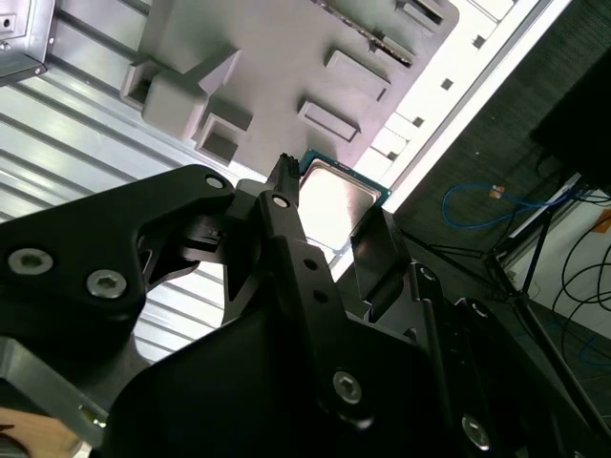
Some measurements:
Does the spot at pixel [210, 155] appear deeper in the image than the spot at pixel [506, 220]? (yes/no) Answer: no
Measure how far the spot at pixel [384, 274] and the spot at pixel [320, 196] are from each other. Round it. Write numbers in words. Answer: four centimetres
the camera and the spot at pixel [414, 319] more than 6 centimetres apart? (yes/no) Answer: yes
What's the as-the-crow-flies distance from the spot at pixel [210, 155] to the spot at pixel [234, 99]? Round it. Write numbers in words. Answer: six centimetres
